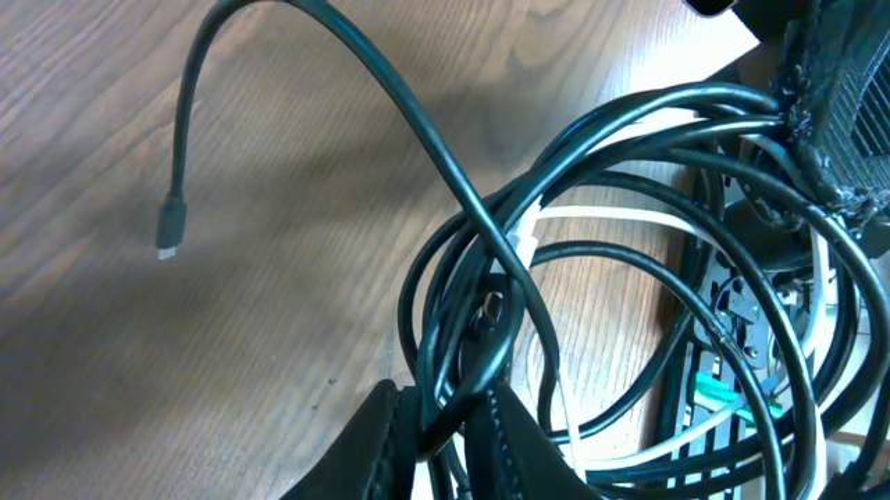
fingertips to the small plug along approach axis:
7.2 inches
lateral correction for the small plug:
Left
